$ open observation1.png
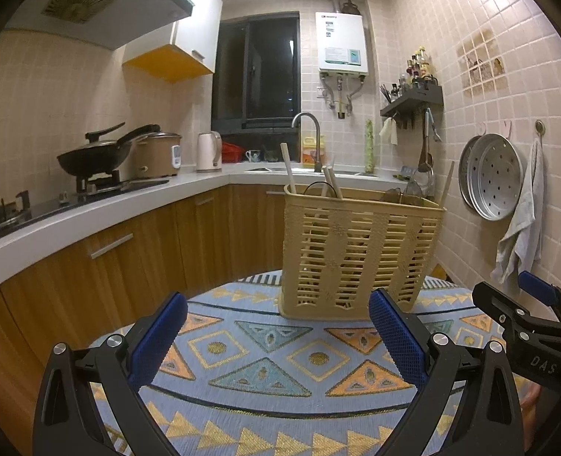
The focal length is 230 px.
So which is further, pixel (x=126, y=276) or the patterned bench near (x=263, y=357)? Pixel (x=126, y=276).
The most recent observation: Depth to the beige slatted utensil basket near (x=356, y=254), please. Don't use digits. Twenty-three centimetres.
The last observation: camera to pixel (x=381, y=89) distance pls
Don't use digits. One hundred six centimetres.
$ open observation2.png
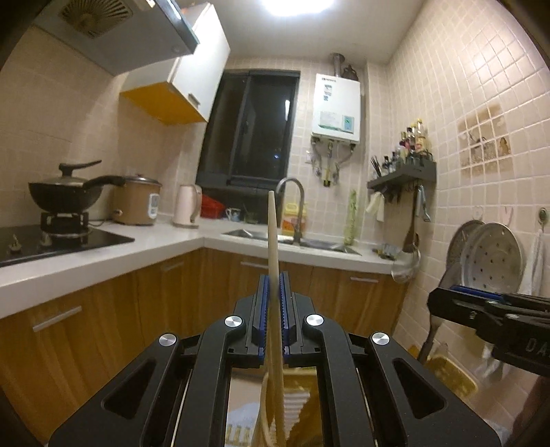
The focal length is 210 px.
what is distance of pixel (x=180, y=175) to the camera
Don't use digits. One hundred thirty-one centimetres.
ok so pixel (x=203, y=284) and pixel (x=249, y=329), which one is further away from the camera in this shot Pixel (x=203, y=284).
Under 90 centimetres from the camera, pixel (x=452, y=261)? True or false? True.
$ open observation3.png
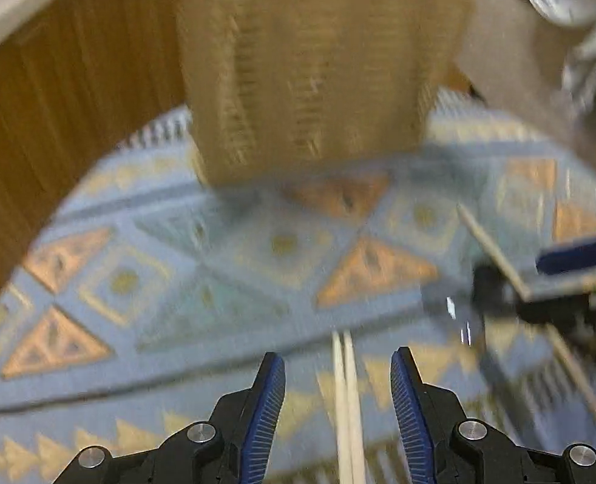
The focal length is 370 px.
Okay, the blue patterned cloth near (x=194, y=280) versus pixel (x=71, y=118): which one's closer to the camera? The blue patterned cloth near (x=194, y=280).
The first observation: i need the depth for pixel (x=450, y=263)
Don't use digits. Seventy-six centimetres.
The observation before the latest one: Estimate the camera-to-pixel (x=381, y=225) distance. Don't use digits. One hundred twenty-six centimetres.
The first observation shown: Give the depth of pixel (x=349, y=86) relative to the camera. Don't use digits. One hundred thirty-two centimetres.
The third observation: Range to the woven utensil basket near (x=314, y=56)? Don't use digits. Twenty centimetres.
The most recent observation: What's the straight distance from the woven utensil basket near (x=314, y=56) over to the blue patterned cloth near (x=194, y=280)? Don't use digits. Fifteen centimetres.
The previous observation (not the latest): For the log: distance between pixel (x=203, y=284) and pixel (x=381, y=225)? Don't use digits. One hundred twelve centimetres.
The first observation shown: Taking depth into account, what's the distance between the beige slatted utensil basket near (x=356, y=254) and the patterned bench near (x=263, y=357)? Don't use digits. Fourteen centimetres.
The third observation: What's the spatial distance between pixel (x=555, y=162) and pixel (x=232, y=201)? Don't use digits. Thirty-two centimetres.
